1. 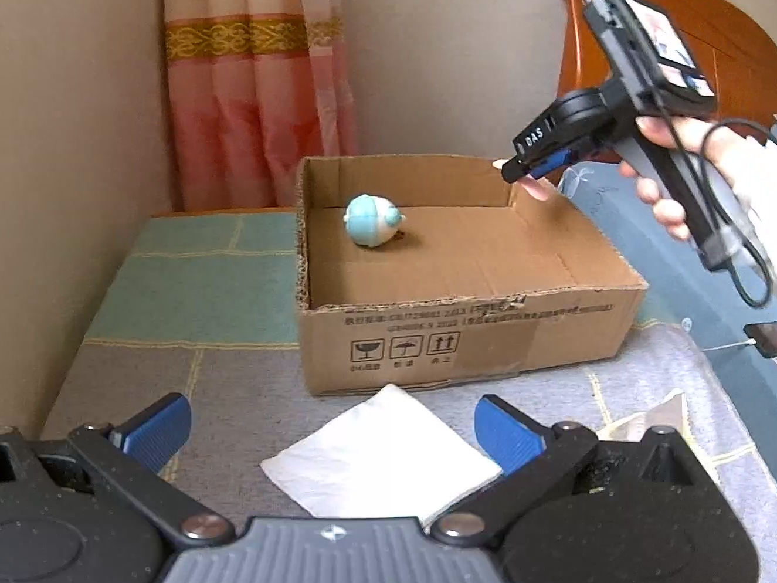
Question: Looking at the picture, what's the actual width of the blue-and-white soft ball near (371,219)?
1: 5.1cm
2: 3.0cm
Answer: 1

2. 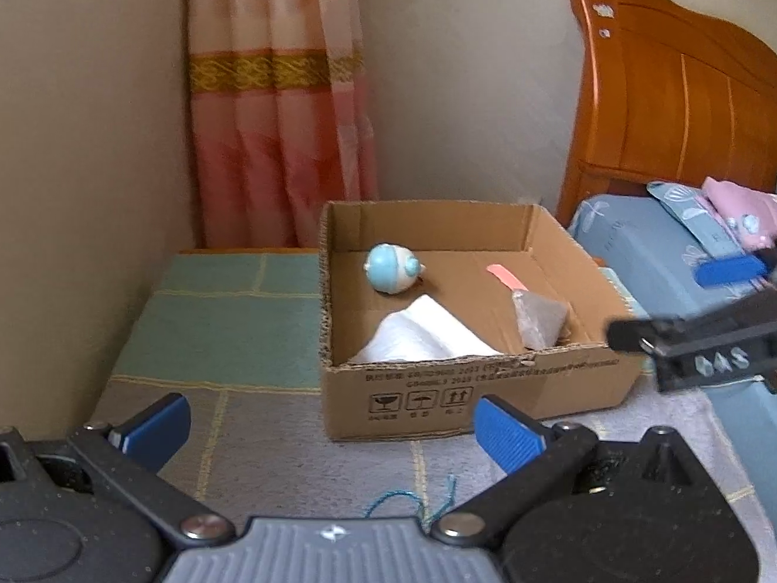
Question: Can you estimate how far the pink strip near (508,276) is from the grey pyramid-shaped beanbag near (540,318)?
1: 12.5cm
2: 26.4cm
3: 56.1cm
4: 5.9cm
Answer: 1

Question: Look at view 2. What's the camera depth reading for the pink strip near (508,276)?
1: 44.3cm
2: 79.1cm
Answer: 1

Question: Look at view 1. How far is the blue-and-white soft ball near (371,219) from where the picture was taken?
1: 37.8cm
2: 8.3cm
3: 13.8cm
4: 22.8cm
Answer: 1

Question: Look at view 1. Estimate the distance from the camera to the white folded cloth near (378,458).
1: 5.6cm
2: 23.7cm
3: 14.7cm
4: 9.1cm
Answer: 2

